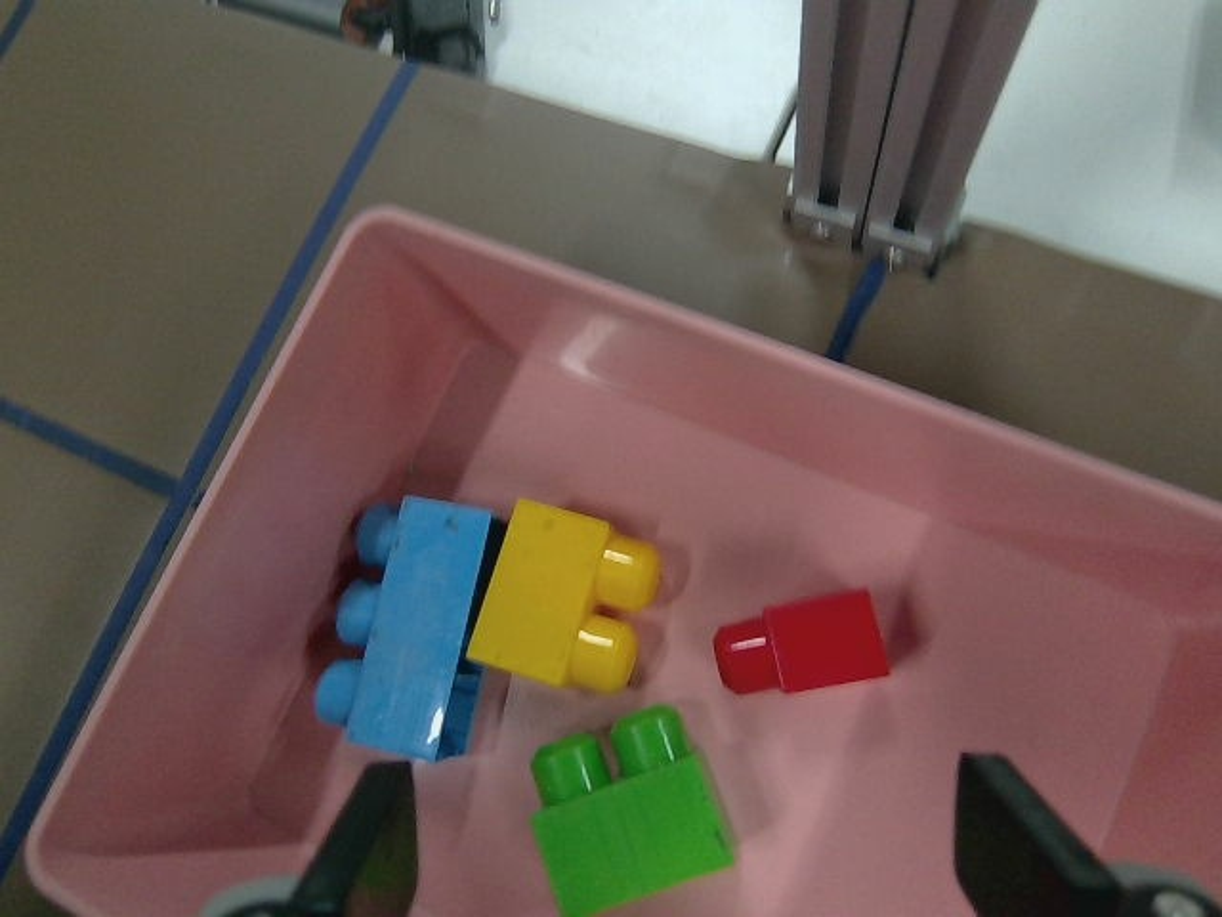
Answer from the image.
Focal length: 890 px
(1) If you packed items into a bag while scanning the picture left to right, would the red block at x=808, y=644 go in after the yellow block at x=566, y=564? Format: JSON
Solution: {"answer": "yes"}
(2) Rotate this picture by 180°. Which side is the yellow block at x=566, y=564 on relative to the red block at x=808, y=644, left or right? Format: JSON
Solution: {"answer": "right"}
